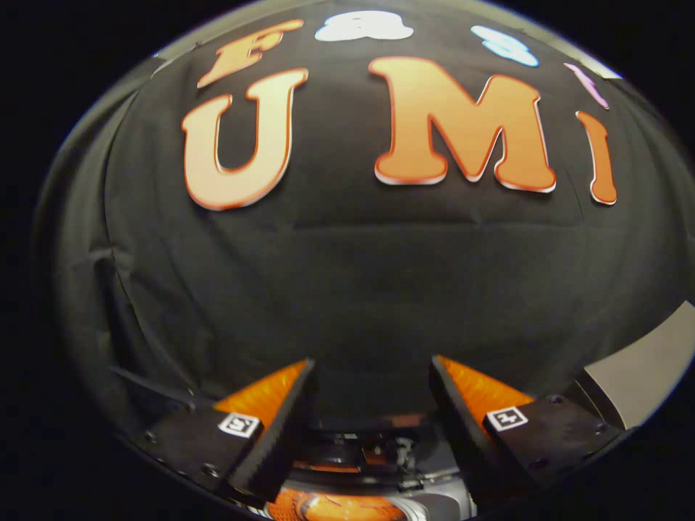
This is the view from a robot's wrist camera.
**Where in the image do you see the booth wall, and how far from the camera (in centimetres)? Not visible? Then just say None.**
(365,289), 40.1 cm

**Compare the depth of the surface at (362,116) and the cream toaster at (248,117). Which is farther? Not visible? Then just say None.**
None

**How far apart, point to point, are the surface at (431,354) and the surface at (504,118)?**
55.5 cm.

